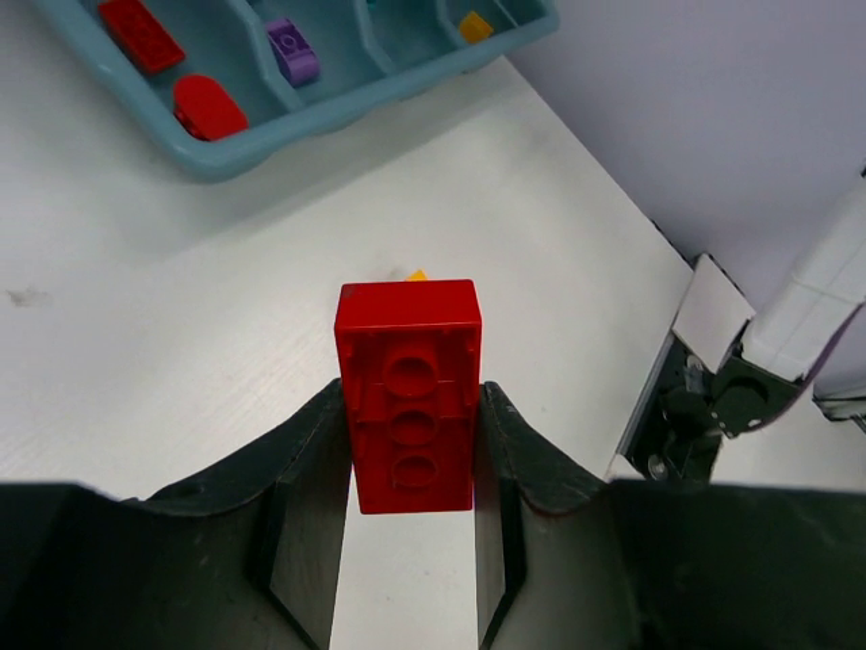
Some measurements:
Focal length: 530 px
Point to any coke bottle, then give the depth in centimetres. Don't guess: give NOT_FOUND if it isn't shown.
NOT_FOUND
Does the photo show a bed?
no
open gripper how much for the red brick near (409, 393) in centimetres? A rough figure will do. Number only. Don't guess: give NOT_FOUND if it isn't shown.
3
